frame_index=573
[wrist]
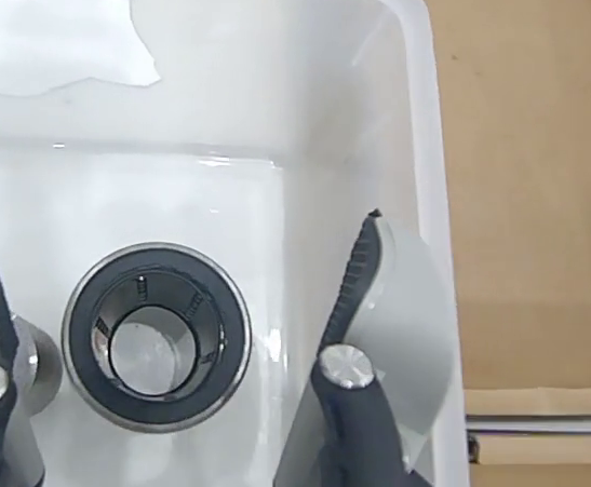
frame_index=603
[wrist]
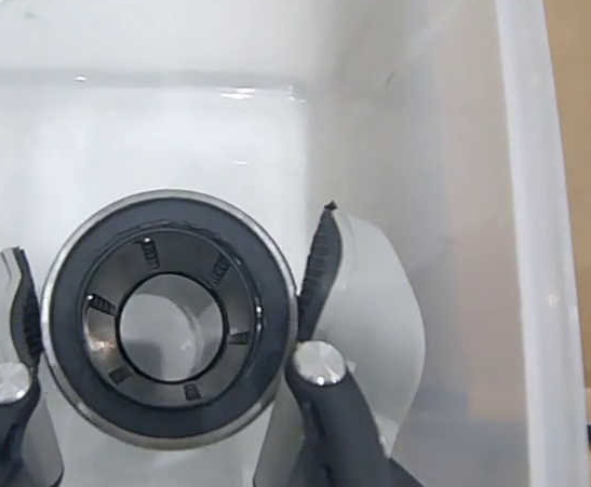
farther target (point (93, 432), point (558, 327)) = point (93, 432)
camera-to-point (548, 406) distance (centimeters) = 8.8
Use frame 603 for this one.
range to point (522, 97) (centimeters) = 9.6
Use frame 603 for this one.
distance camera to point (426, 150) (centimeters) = 12.3
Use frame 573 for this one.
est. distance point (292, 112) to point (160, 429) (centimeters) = 13.0
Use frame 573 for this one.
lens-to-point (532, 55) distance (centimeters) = 28.5
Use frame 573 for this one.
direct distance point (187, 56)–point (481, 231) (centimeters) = 15.4
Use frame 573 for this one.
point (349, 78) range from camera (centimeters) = 17.8
